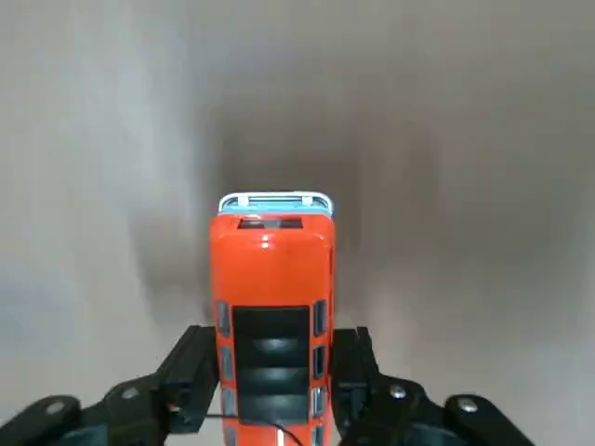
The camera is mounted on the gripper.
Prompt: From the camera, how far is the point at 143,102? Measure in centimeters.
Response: Close to 14.8 cm.

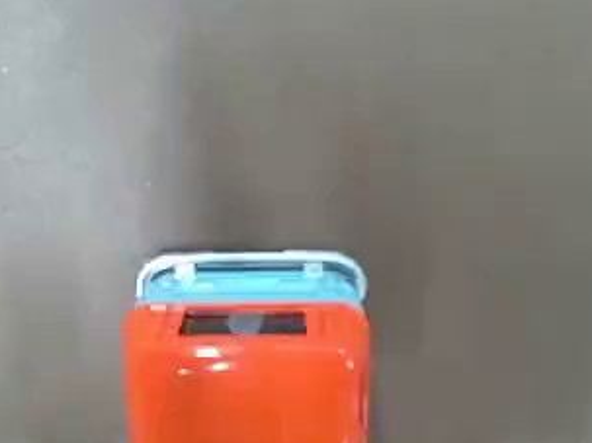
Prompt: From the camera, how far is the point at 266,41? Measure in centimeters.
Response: Close to 16.7 cm.

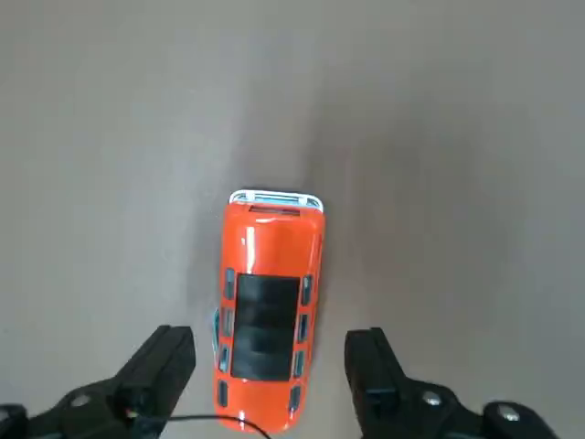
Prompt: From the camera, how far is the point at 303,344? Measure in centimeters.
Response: Close to 16.7 cm.

